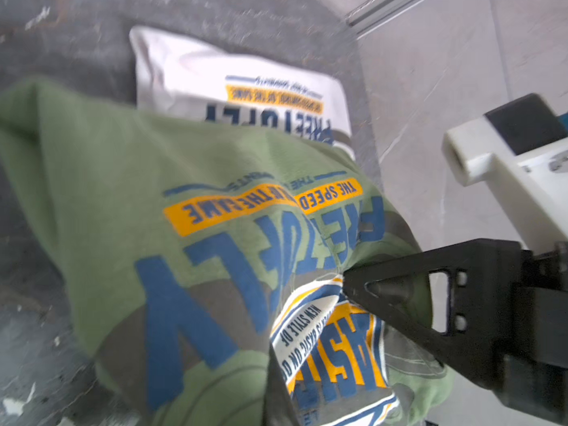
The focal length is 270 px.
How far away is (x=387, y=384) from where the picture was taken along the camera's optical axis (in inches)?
6.41

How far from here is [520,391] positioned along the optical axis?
0.131 metres

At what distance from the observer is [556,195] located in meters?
0.145

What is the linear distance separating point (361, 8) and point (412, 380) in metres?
0.534

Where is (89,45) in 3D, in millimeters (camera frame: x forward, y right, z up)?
(149, -120, 97)

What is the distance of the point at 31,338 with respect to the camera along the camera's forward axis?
11.2 cm

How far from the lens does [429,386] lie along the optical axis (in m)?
0.165

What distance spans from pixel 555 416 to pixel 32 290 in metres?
0.229

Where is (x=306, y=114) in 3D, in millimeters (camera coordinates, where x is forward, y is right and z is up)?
(283, 21, 95)

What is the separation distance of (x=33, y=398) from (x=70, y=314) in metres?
0.036

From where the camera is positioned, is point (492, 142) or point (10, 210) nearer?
point (10, 210)

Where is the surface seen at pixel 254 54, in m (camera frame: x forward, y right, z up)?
(0.279, -0.033, 0.155)

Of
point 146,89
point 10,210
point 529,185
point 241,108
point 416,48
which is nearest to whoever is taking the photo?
point 10,210

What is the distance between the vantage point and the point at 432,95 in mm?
489

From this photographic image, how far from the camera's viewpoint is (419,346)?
0.545 feet

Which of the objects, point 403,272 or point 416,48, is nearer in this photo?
point 403,272

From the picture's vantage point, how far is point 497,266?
14.8 cm

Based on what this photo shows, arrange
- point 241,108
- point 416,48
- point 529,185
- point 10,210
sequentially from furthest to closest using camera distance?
point 416,48
point 241,108
point 529,185
point 10,210

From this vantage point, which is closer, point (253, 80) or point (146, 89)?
point (146, 89)

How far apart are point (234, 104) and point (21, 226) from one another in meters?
0.162

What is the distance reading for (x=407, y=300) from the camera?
16.4cm

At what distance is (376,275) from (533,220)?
71 millimetres

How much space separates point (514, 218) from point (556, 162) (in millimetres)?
34
